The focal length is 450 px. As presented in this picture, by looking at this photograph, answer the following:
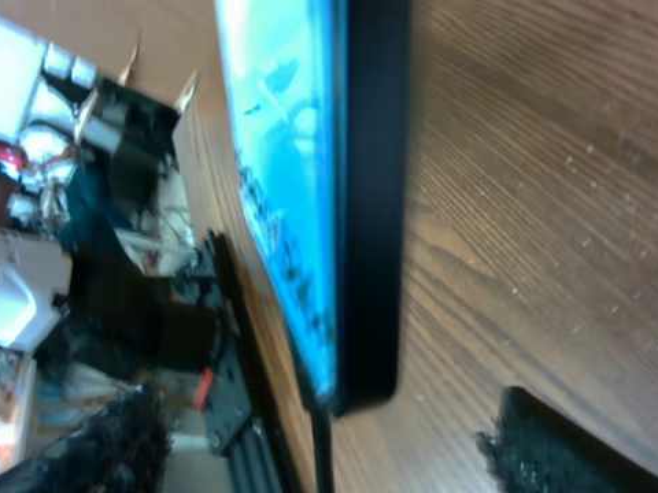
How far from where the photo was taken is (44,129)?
3279 mm

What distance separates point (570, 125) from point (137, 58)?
2.433 ft

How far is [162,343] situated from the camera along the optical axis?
0.37 metres

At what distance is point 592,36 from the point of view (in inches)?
9.16

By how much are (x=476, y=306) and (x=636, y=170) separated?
101 mm

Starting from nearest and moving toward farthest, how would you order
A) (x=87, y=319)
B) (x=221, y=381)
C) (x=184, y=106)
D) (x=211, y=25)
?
(x=87, y=319) < (x=221, y=381) < (x=211, y=25) < (x=184, y=106)

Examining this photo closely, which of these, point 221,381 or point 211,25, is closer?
point 221,381

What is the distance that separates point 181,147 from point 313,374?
777 mm

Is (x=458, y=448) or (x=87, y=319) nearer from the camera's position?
(x=458, y=448)

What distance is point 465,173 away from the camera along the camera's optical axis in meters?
0.28

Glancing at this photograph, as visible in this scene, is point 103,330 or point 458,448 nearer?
point 458,448

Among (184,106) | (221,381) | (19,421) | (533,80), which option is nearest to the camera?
(533,80)

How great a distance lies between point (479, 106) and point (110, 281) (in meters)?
0.30

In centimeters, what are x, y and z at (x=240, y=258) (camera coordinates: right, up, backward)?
(-9.5, -1.3, -48.1)

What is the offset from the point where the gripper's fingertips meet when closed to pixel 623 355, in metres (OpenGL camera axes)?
(0.122, -0.012, -0.089)

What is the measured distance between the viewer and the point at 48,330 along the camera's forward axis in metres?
0.30

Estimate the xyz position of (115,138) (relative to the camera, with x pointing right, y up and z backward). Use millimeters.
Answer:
(-1604, 812, -3372)

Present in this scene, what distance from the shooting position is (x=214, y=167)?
0.61 meters

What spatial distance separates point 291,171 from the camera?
0.178ft

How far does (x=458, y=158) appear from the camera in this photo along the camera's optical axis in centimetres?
28.3

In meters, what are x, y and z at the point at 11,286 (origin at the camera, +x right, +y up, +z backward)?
(-0.206, -0.026, -0.292)

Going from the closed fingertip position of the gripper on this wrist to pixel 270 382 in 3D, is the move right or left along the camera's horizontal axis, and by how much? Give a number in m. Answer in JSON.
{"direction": "left", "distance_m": 0.051}

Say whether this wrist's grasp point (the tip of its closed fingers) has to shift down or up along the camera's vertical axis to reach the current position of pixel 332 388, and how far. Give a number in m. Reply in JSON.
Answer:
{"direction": "up", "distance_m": 0.019}

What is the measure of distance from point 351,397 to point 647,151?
21.6 centimetres

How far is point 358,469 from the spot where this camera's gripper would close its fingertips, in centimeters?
21.2

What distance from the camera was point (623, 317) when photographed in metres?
0.19

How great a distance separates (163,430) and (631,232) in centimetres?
20.2
